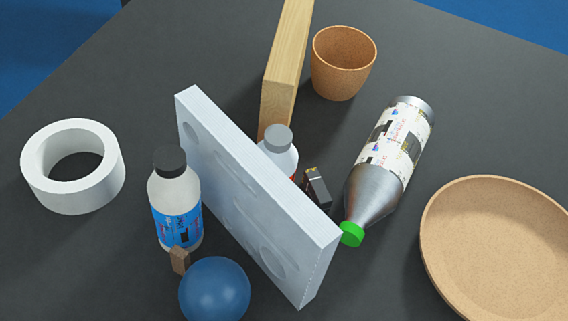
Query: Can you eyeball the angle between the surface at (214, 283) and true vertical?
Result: ~83°
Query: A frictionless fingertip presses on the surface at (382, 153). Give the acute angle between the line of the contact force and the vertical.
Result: ~15°
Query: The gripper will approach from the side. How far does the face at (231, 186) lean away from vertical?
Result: ~0°
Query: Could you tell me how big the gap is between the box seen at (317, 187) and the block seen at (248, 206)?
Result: ~7.3 centimeters
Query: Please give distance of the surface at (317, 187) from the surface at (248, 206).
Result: ~13.4 centimeters
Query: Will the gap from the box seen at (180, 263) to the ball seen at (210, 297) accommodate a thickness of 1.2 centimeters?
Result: no
